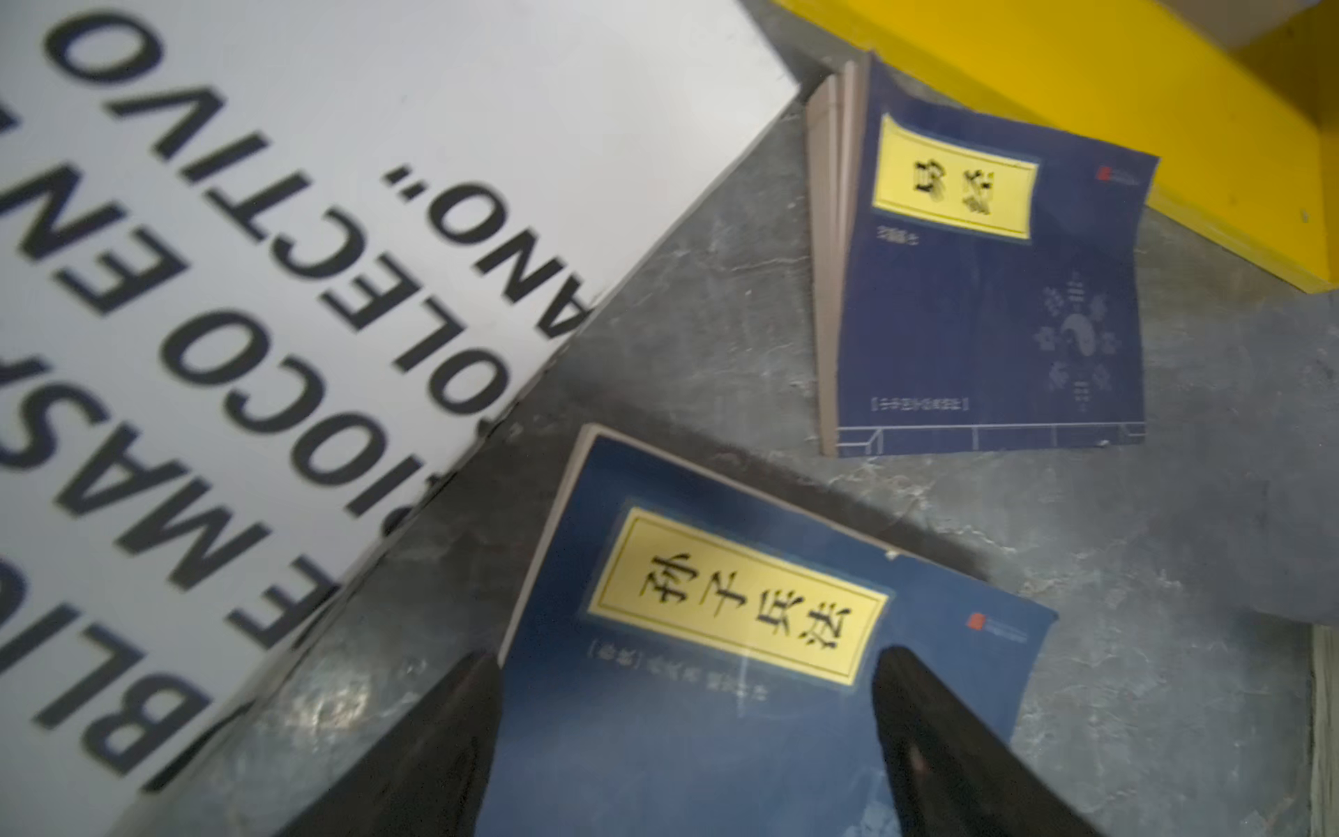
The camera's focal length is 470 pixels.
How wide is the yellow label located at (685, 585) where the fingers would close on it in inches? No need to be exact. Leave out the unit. 1
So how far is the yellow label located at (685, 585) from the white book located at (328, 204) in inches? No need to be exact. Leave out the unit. 5
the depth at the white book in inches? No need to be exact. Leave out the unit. 4
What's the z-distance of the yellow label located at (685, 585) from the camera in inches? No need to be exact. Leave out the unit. 5
